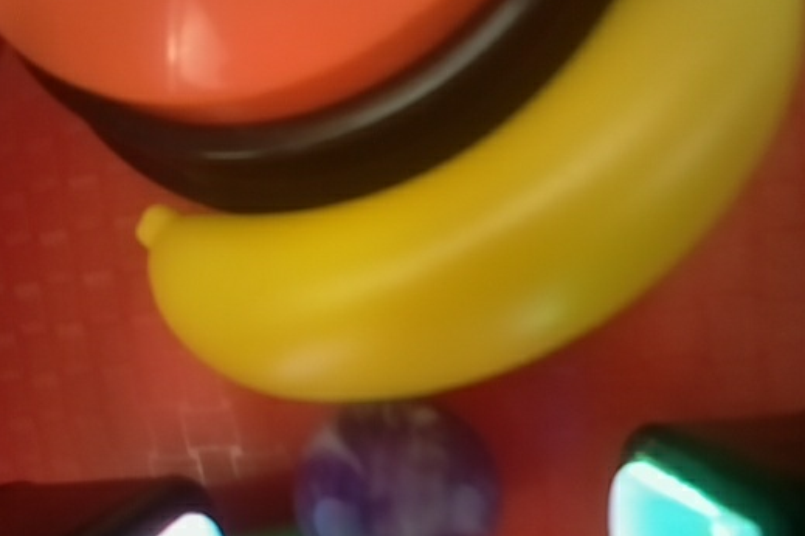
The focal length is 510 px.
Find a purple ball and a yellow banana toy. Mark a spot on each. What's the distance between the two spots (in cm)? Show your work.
Purple ball: at (394, 499), depth ~ 5.8 cm
Yellow banana toy: at (480, 240), depth ~ 5.3 cm
Difference in the image plane ~ 3.0 cm
Depth difference = 5.8 - 5.3 = 0.5 cm
Straight-line distance = sqrt(difference in the image plane**2 + depth difference**2) = sqrt(3.0**2 + 0.5**2) = 3.0 cm
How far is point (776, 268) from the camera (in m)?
0.069
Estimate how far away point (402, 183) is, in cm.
5.5
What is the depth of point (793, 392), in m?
0.071
